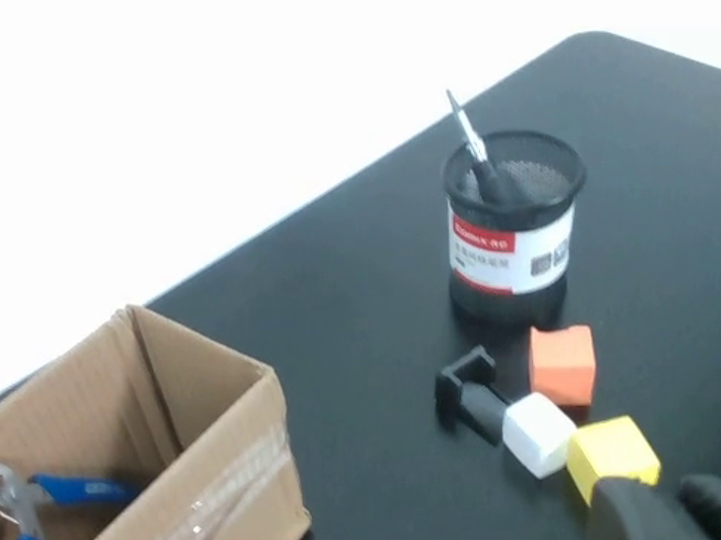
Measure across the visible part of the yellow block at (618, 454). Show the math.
Actual span ~ 4.5 cm
Endpoints: (570, 469), (649, 446)
Span in pixels = sqrt((649 - 570)**2 + (469 - 446)**2) = 82 px
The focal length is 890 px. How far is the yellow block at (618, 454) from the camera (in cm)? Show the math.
Distance from the camera = focal length * actual span / span in pixels = 890 * 4.5 / 82 = 48.8 cm
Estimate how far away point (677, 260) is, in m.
0.62
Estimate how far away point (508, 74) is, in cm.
87.1
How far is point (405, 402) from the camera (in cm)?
58.1
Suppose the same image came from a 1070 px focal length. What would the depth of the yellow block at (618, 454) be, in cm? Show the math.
Distance from the camera = focal length * actual span / span in pixels = 1070 * 4.5 / 82 = 58.7 cm
